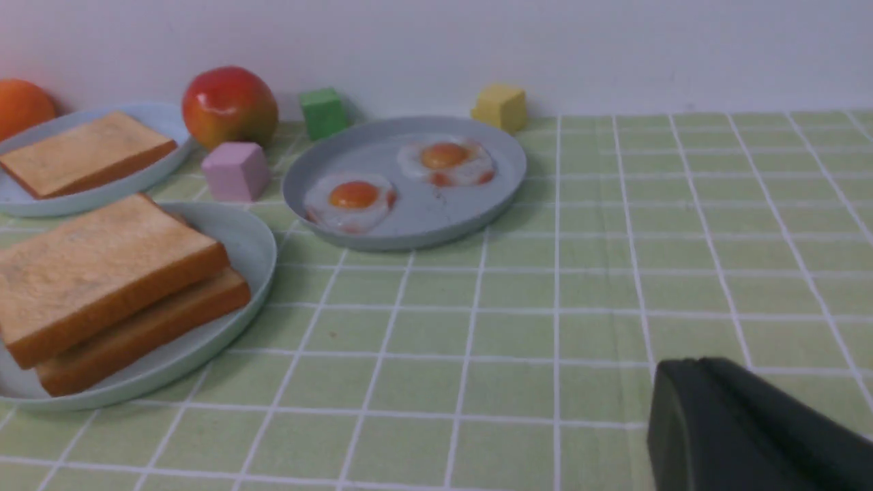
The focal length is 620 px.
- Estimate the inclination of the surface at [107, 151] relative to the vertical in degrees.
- 89 deg
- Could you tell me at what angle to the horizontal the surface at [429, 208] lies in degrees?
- 1 deg
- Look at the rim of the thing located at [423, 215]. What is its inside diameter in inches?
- 7 inches
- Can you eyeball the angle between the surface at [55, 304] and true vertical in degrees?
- 86 deg
